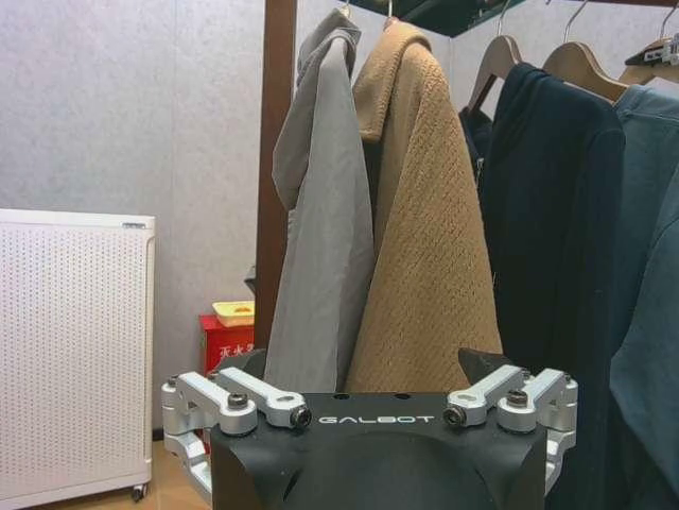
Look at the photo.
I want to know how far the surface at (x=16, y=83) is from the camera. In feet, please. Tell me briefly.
Estimated at 5.1 ft.
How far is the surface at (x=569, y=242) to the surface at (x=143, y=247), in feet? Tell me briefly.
About 4.6 ft apart.
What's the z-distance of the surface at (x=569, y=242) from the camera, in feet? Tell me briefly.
About 1.3 ft.
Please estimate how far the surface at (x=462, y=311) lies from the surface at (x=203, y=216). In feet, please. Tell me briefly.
Best guess: 5.8 ft.
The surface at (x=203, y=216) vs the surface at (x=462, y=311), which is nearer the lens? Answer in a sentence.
Pretty sure it's the surface at (x=462, y=311).
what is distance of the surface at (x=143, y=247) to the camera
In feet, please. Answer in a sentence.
The camera is 4.8 ft from the surface at (x=143, y=247).
